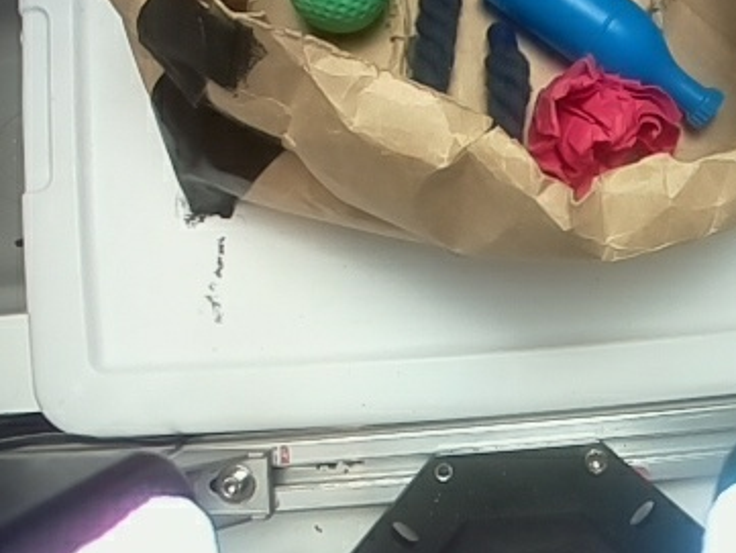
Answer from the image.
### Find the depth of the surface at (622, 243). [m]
0.183 meters

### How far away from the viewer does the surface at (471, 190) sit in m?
0.186 meters

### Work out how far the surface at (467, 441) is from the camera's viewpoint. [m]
0.308 meters

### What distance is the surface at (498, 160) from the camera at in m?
0.176 meters

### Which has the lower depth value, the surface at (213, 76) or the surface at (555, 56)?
the surface at (213, 76)

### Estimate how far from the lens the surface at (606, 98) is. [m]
0.251 meters

